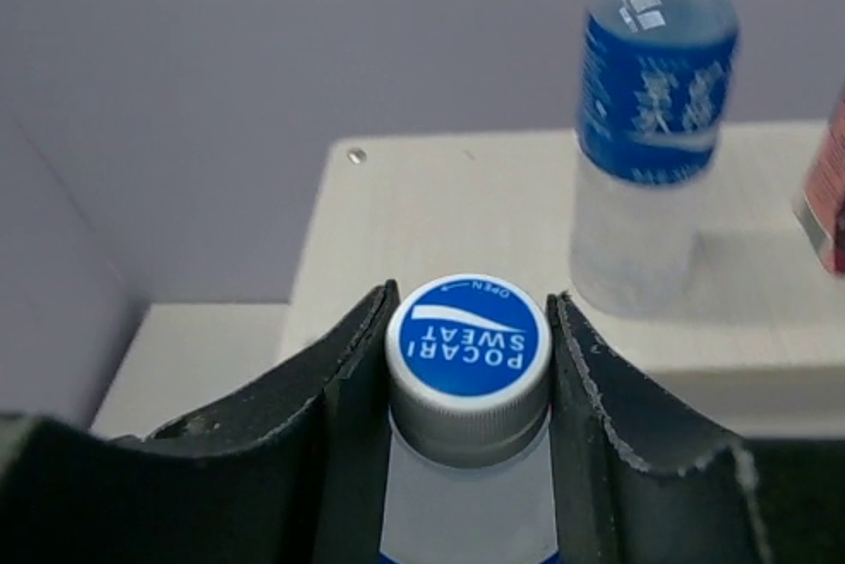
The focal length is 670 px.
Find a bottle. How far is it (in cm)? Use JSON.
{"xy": [662, 30], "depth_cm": 24.9}
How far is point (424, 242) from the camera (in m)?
0.41
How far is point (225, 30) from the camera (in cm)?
56.8
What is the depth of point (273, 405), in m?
0.08
